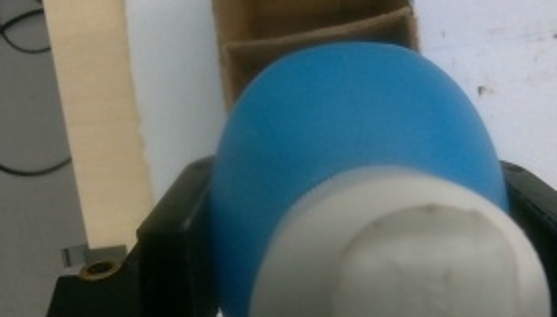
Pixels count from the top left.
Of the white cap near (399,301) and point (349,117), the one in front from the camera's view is the white cap near (399,301).
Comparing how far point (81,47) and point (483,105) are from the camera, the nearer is point (483,105).
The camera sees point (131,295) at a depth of 6.7 centimeters.
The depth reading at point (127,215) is 43.6 centimeters.
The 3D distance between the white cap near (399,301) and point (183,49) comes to 38.2 centimeters.
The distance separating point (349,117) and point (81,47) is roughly 41.7 centimeters.
